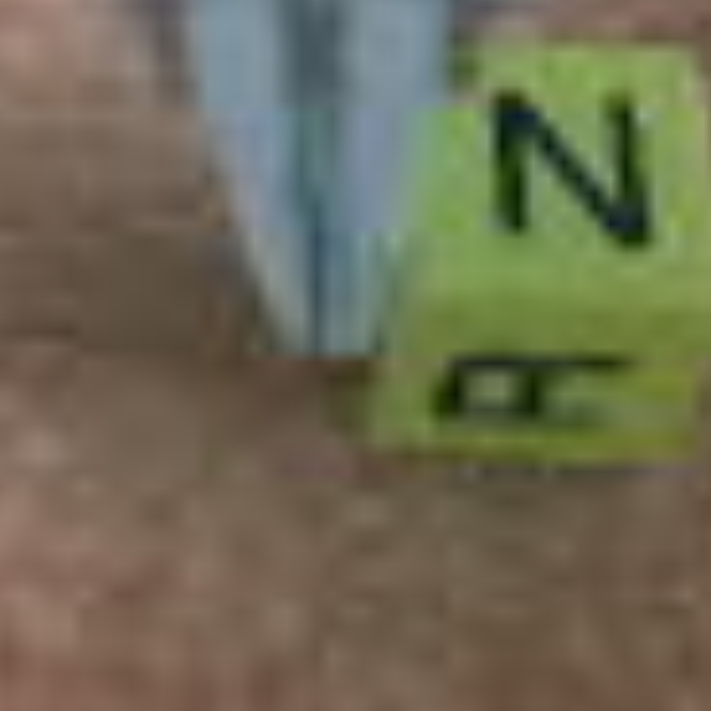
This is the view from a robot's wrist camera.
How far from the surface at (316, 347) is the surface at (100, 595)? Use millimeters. approx 39 millimeters
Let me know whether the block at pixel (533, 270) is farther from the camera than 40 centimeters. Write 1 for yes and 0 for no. 0
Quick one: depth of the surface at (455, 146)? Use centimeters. That's 18.1 centimeters.
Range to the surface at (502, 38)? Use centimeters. Depth: 22.3 centimeters.
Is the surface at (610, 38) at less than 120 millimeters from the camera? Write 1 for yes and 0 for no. 0
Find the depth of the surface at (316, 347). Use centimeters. 19.5 centimeters or so.
